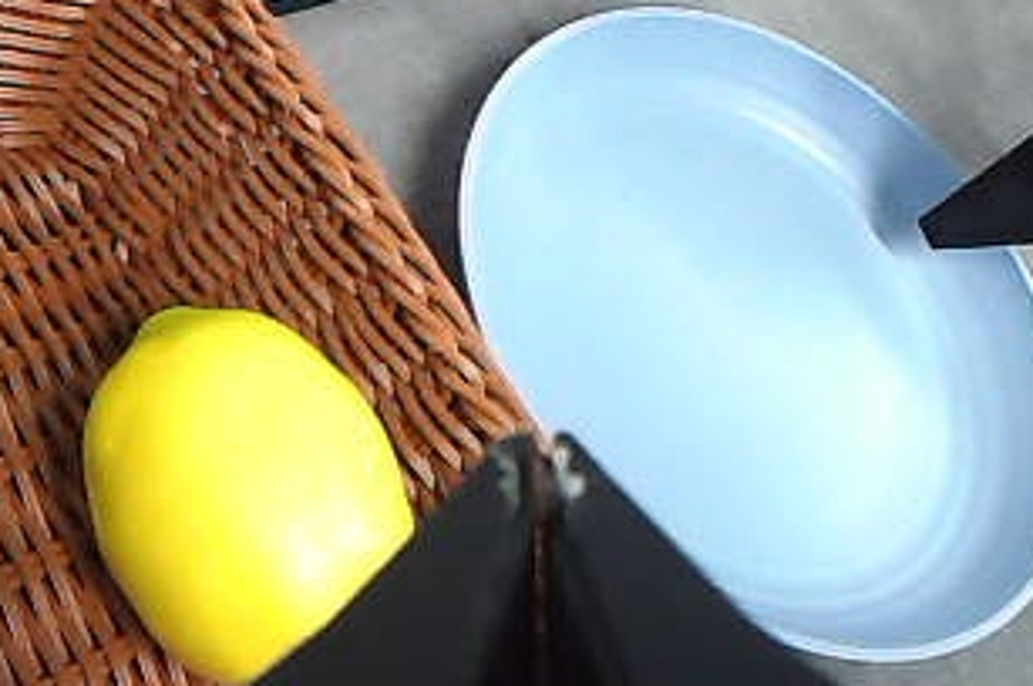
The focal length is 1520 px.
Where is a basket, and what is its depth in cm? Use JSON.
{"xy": [48, 11], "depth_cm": 34.2}
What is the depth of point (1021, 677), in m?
0.424
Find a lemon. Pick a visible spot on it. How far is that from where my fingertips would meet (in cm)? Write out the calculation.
Where the fingertips would meet: pixel (539, 485), depth ≈ 13.3 cm
Lemon: pixel (250, 489), depth ≈ 27.4 cm
Ahead = object depth − fingertip depth = 27.4 − 13.3 = 14.1 cm
Right of the fingertips ≈ -5.2 cm
Down from the fingertips ≈ 2.9 cm
Straight-line distance = √(ahead² + right² + down²) = √(14.1² + (-5.2)² + 2.9²) = 15.3 cm
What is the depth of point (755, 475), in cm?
41.7
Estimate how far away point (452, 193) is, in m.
0.422
